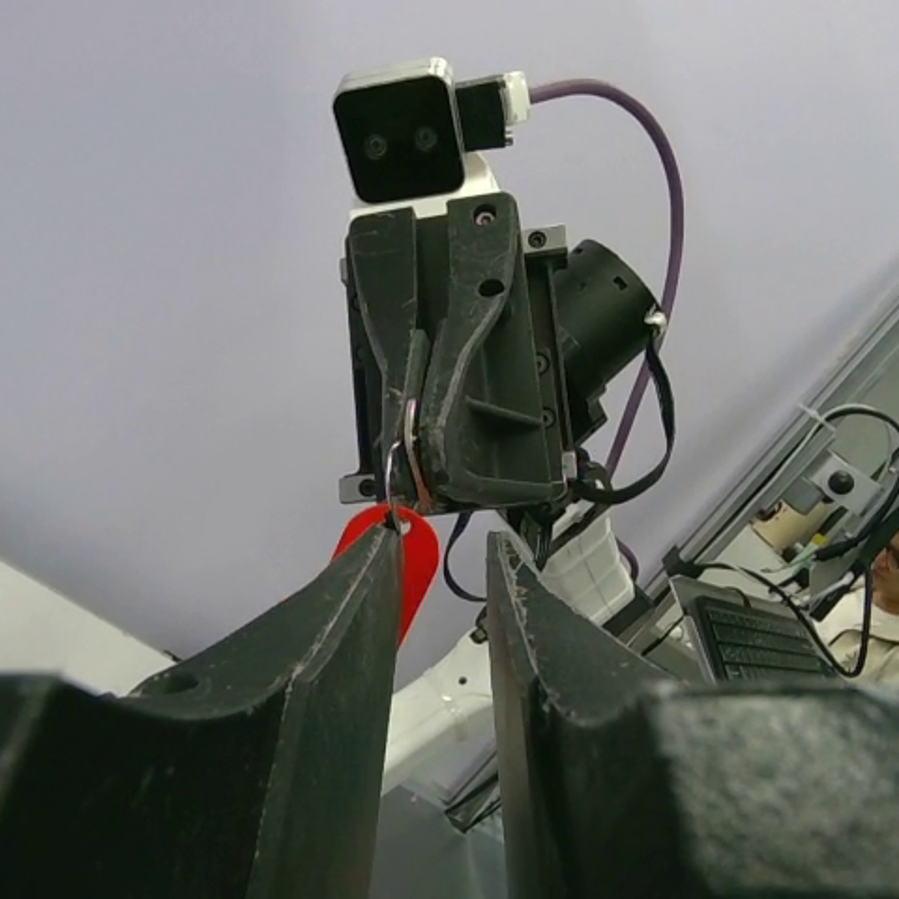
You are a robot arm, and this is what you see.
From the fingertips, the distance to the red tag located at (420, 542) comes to 0.3 inches.
